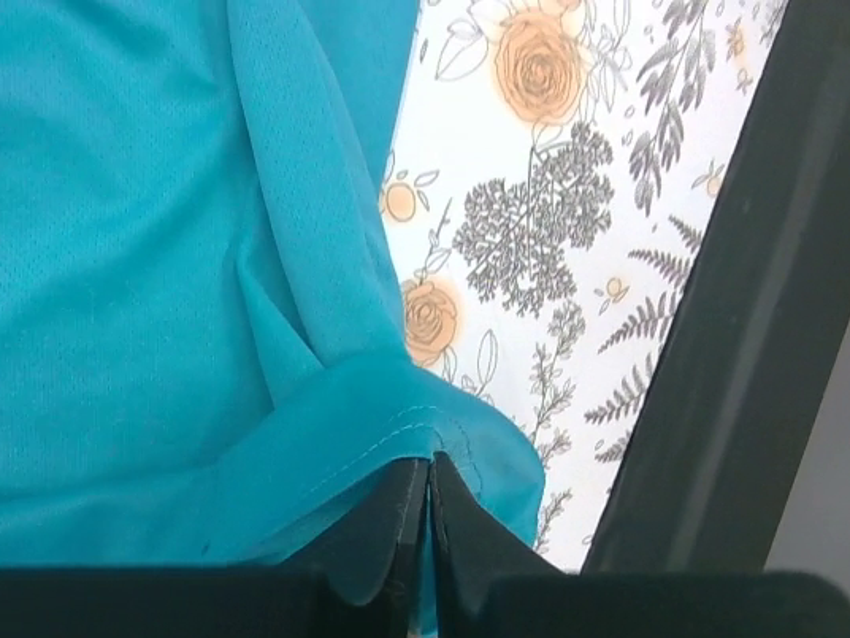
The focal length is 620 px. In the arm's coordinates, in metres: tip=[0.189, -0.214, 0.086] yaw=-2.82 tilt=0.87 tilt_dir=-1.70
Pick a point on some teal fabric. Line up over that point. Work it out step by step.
Teal fabric: pixel (176, 376)
Spot straight below the gripper: (329, 415)
Offset right in the image: about -0.049 m
Offset up in the image: about 0.015 m
Image right, in the arm's axes = (cos(yaw), sin(yaw)) = (cos(-2.82), sin(-2.82)) = (-0.949, -0.316)
Image up, in the arm's axes = (-sin(yaw), cos(yaw)) = (0.316, -0.949)
Move = offset right * image right + offset up * image up = -0.049 * (-0.949, -0.316) + 0.015 * (0.316, -0.949) = (0.051, 0.001) m
New position = tip + move = (0.189, -0.214) + (0.051, 0.001) = (0.240, -0.213) m
Distance to move = sqrt(0.051^2 + 0.001^2) = 0.051 m
Lined up to begin with (within 0.02 m)? 0.051 >= 0.02, so no
